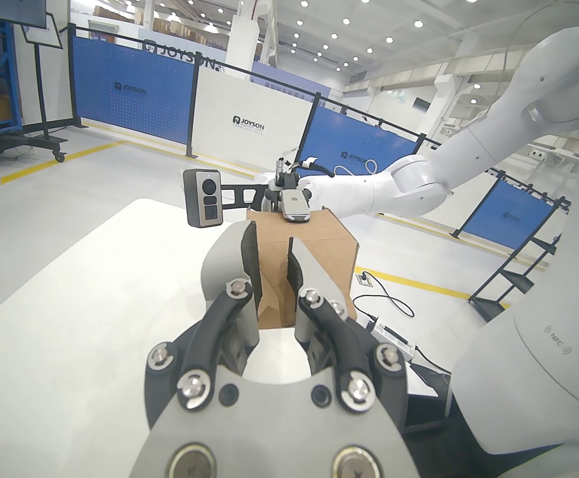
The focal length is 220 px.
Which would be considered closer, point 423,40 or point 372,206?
point 372,206

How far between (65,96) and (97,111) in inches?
14.42

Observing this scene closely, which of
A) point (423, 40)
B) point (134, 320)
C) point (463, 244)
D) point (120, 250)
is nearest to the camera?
point (134, 320)

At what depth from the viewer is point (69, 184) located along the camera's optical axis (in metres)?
1.62

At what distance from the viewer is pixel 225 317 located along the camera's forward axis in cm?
8.1

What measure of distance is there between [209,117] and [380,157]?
2263 millimetres

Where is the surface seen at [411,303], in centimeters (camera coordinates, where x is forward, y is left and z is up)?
(164.4, -104.4, -47.1)

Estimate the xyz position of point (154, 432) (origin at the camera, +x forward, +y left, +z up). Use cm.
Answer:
(5.0, 3.0, -4.7)

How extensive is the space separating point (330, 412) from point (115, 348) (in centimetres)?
35.7

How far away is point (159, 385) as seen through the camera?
64mm

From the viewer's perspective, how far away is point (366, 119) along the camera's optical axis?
278.6 cm

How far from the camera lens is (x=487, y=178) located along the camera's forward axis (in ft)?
9.84

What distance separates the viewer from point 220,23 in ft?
12.77

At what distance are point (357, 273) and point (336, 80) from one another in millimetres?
6083

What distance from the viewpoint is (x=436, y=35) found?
145.37 inches

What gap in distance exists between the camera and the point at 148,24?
3.19 m

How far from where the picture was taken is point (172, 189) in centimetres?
201.4

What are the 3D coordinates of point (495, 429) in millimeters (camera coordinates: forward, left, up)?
(284, -335, -285)

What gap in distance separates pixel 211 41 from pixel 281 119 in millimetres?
2743

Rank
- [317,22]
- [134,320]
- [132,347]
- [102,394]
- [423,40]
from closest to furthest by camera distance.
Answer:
[102,394] < [132,347] < [134,320] < [423,40] < [317,22]

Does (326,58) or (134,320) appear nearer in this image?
(134,320)

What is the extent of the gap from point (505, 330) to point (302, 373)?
1.072 ft

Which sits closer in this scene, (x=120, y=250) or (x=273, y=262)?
(x=273, y=262)
